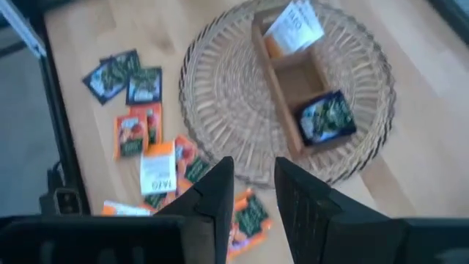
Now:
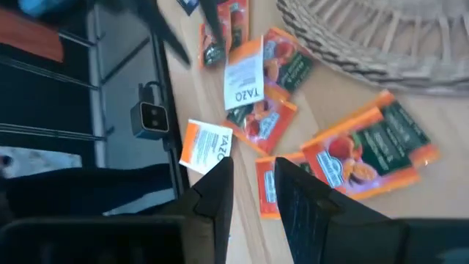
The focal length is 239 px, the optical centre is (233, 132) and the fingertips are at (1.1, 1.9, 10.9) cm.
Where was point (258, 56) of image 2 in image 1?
[171, 156]
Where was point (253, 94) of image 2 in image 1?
[167, 185]
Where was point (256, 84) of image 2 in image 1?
[170, 178]
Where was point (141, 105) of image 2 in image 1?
[56, 194]
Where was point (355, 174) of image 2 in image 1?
[236, 238]
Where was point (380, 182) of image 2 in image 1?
[247, 242]
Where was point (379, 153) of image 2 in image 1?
[247, 225]
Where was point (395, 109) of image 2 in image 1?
[254, 199]
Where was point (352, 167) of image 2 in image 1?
[234, 235]
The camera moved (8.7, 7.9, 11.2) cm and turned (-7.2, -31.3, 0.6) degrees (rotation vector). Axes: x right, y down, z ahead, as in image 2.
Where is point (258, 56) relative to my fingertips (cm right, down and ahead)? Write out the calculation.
Same point in image 1: (171, 156)
Lens distortion: small
With the camera's turn undone = (171, 156) rotated by (7.2, 31.3, -0.6) degrees = (305, 125)
Disparity in y = 125 - 56 = 69 px
Pixels from centre = 125 - 132 = -7 px
Depth = (focal length · move down - pixels from centre · move ahead) / disparity = (239 · 7.9 - (-7) · 11.2) / 69 = (1888.1 - (-78.4)) / 69 = 1966.5 / 69 = 28.5 cm
Right of the camera = (x - centre x) · depth / focal length = (258 - 233) · 28.5 / 239 = 3.0 cm
Down from the camera = (y - centre y) · depth / focal length = (56 - 132) · 28.5 / 239 = -9.1 cm
Offset = (right, down, depth) - fingertips = (3.0, -9.1, 28.5) - (1.1, 1.9, 10.9) = (1.9, -11.0, 17.6) cm
Between the fingers? no
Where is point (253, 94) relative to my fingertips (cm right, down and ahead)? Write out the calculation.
Same point in image 1: (167, 185)
Lens distortion: small
With the camera's turn undone = (167, 185) rotated by (7.2, 31.3, -0.6) degrees = (301, 154)
Disparity in y = 154 - 94 = 60 px
Pixels from centre = 154 - 132 = 22 px
Depth = (focal length · move down - pixels from centre · move ahead) / disparity = (239 · 7.9 - 22 · 11.2) / 60 = (1888.1 - 246.4) / 60 = 1641.7 / 60 = 27.4 cm
Right of the camera = (x - centre x) · depth / focal length = (253 - 233) · 27.4 / 239 = 2.3 cm
Down from the camera = (y - centre y) · depth / focal length = (94 - 132) · 27.4 / 239 = -4.4 cm
Offset = (right, down, depth) - fingertips = (2.3, -4.4, 27.4) - (1.1, 1.9, 10.9) = (1.2, -6.3, 16.5) cm
Between the fingers? no
